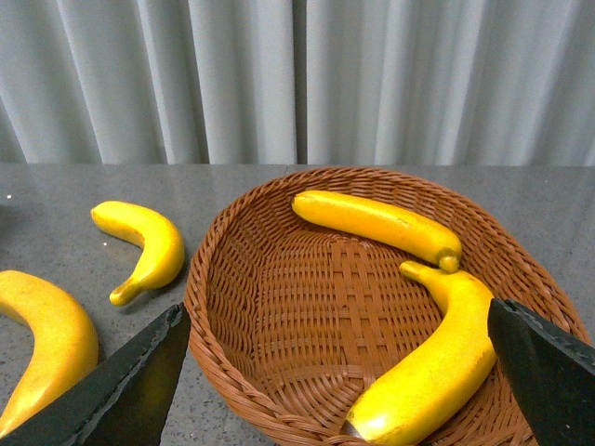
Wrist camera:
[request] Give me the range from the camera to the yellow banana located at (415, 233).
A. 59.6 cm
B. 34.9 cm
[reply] B
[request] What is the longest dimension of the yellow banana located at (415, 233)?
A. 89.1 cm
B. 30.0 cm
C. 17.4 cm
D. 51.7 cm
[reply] C
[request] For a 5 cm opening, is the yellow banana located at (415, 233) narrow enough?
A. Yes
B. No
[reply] A
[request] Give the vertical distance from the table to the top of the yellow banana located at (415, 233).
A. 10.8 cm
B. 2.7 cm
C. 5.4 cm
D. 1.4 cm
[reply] C
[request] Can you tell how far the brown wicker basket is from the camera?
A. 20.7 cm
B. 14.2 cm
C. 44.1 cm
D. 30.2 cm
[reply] D
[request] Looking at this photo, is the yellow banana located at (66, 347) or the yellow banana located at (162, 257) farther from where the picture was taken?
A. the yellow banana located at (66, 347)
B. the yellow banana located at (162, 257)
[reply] B
